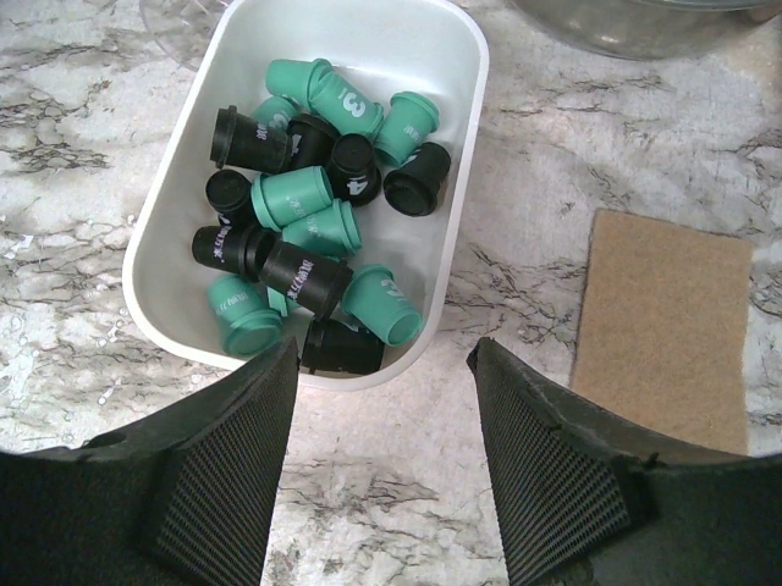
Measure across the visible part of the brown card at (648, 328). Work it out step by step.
Real span ≈ 9.9 cm
Edges: (580, 319), (743, 342)
Apparent span = √((743 - 580)² + (342 - 319)²) = 165 px
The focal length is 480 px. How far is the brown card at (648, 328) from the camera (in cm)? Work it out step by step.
Depth = focal length · real span / apparent span = 480 · 9.9 / 165 = 28.8 cm
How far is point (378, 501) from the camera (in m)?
0.270
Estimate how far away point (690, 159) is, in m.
0.335
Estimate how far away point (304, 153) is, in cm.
29.6
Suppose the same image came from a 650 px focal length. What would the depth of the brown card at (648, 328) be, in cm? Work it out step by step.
Depth = focal length · real span / apparent span = 650 · 9.9 / 165 = 39.0 cm
